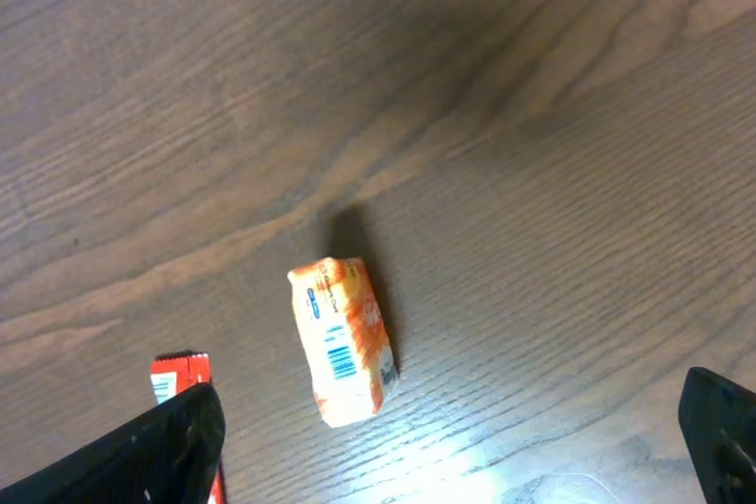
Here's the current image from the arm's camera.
Prompt: Measuring x from the photo's centre, increasing to the right, is the red packet located at [179, 371]'s horizontal error positive or negative?
Response: Negative

Prompt: When adding a border on one side to centre the red packet located at [179, 371], which side gets the border, left or right?
Response: Left

